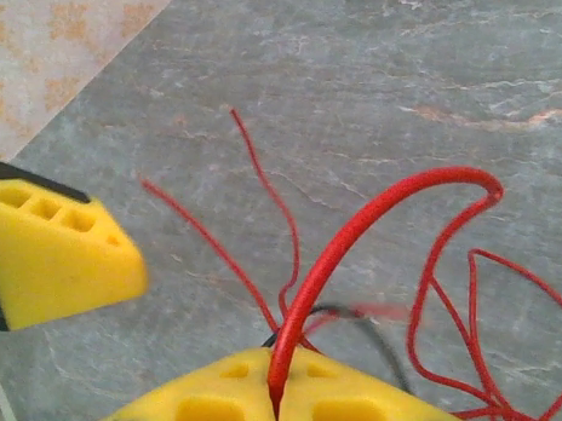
(1) Quick one: pixel (288,40) nearer the lens than pixel (377,362)?
Solution: No.
(2) Measure the straight-line distance from pixel (288,40) to pixel (187,12). (Unit: cm)
Solution: 16.3 cm.
(3) What distance separates pixel (294,10) from pixel (407,336)? (Unit: cm)
Solution: 34.4 cm.
(4) Compare the depth of pixel (294,10) and pixel (407,336). Which is farther?
Solution: Pixel (294,10).
(5) Determine whether pixel (466,352) is located at a distance greater than 40 cm from the camera.
Solution: No.
(6) I'm trying to tell which is farther from the camera, pixel (187,12) or pixel (110,405).
Solution: Pixel (187,12).
(7) Give the 3D distance separating pixel (377,362) and pixel (466,352). (Unit: cm)
Solution: 5.3 cm.
